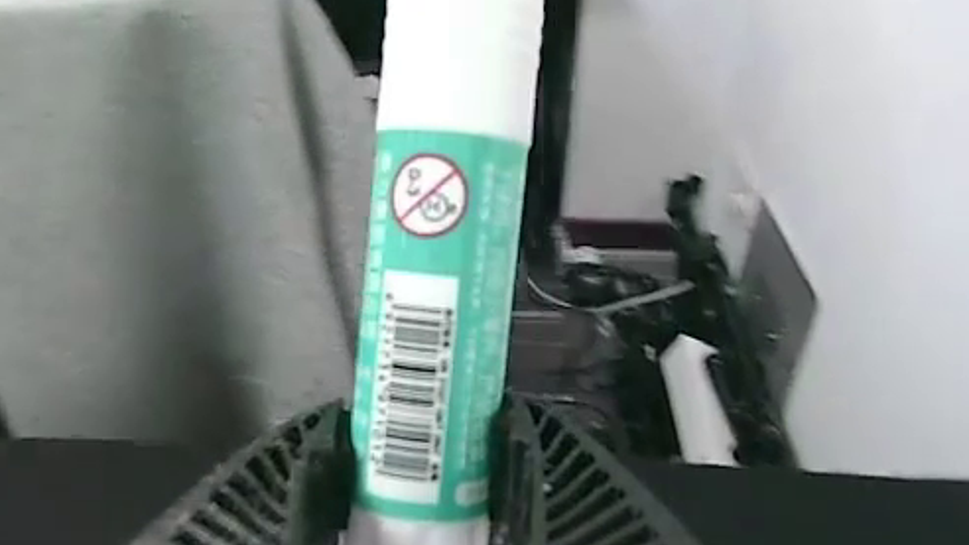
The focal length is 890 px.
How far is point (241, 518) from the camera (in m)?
0.106
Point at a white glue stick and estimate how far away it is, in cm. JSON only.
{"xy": [442, 241], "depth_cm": 12.6}
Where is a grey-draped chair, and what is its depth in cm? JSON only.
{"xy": [87, 201], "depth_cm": 56.9}
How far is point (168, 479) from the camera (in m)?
0.540
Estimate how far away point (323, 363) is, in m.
0.633
